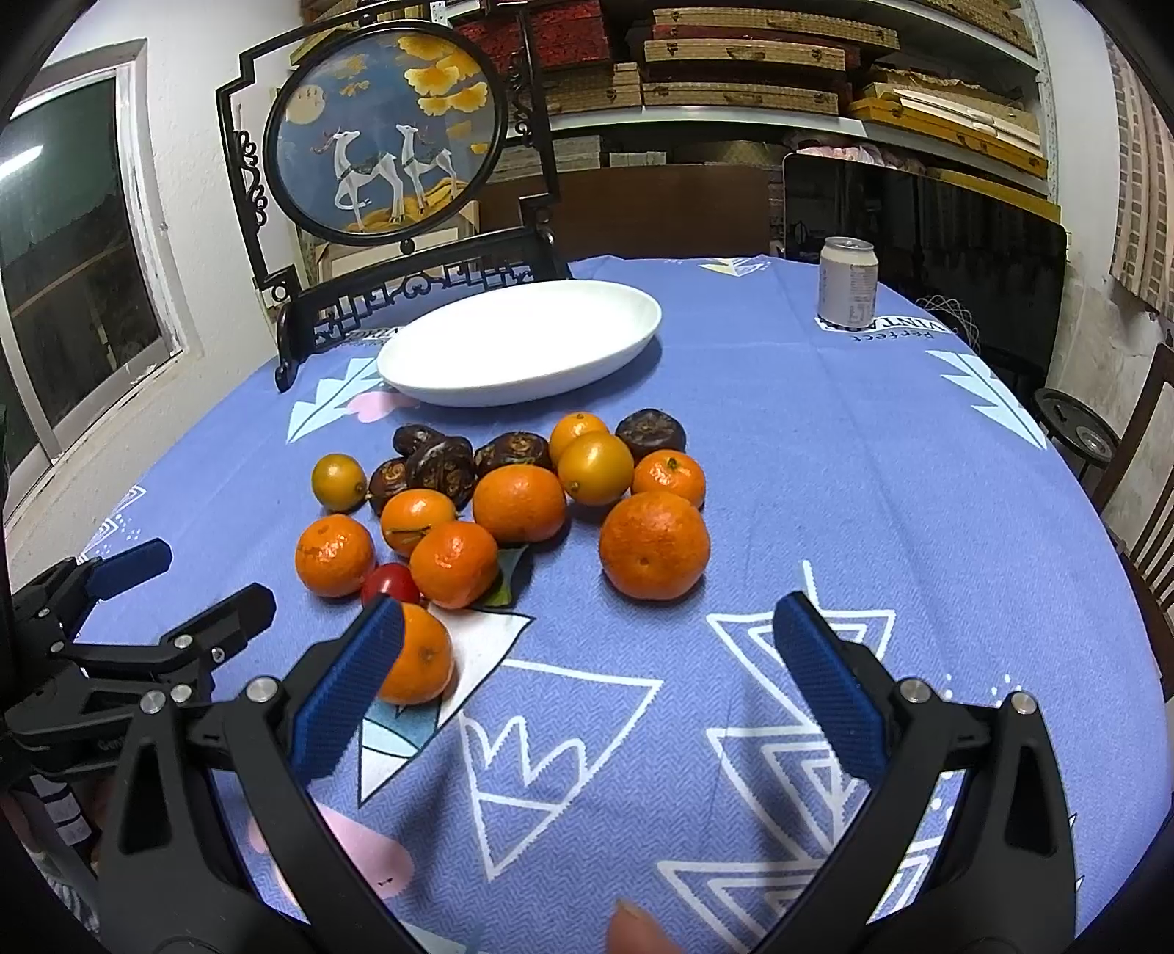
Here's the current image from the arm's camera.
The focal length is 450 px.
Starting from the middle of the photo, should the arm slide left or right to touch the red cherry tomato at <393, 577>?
Left

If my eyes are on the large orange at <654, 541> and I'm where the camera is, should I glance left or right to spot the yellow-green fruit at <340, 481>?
Left

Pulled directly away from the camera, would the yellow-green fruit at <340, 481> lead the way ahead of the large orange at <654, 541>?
Yes

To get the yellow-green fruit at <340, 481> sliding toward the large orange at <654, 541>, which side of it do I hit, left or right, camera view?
Left

